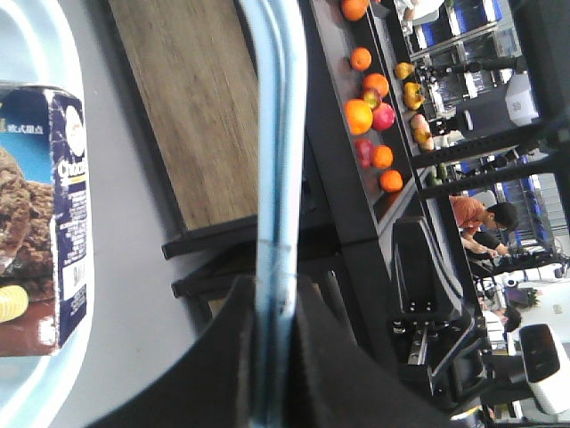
Q: Along the viewing direction, how far away is the surface at x=247, y=324? Answer in a sentence.
A: The camera is separated from the surface at x=247, y=324 by 90 millimetres.
Q: How far back is the surface at x=184, y=254 relative to the surface at x=544, y=387, as seen by the camera? Answer in a sentence.
A: Along the optical axis, the surface at x=184, y=254 is offset behind the surface at x=544, y=387 by 1139 millimetres.
Q: Of the surface at x=68, y=164 and the surface at x=279, y=218, which sits deeper in the scene? Answer in a sentence.
A: Of the surface at x=68, y=164 and the surface at x=279, y=218, the more distant from the viewpoint is the surface at x=68, y=164.
Q: Using depth, how far is the surface at x=184, y=254 from the surface at x=279, y=218? Answer in a sentence.
A: The straight-line distance between the surface at x=184, y=254 and the surface at x=279, y=218 is 1428 millimetres.
